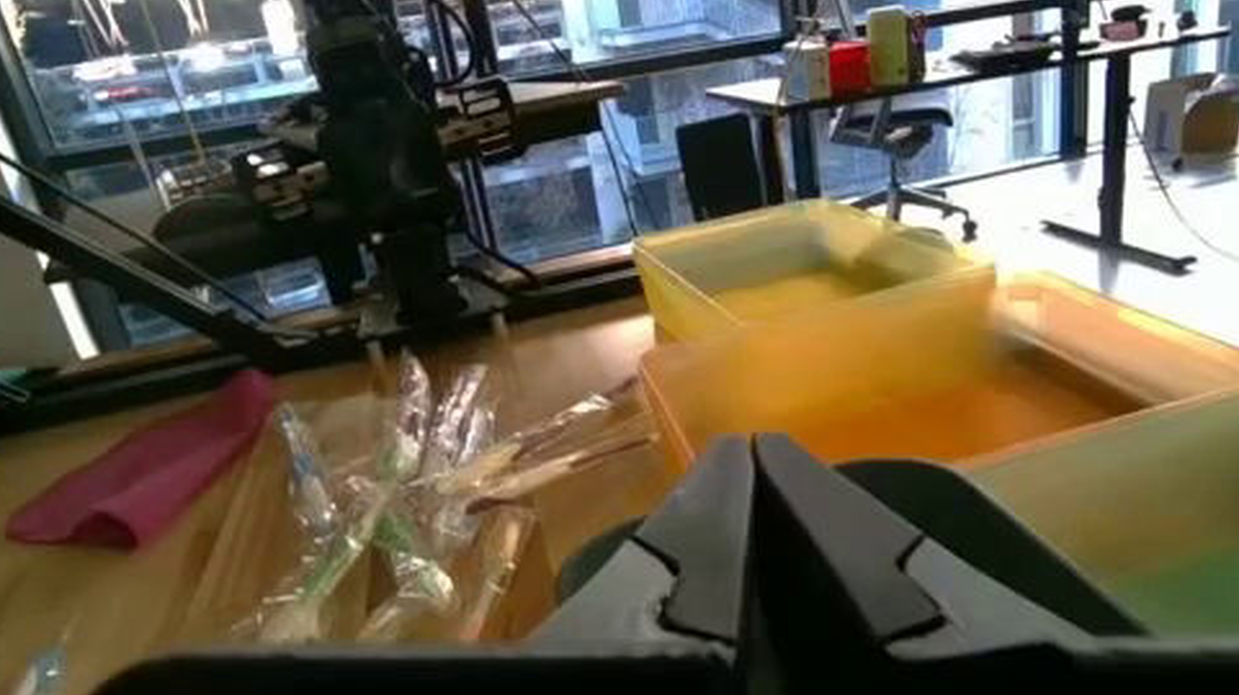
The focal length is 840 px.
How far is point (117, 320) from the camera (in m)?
2.94
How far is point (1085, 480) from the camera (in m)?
0.33
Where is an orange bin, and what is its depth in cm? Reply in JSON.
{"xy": [954, 371], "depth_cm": 54.5}
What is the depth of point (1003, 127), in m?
4.38
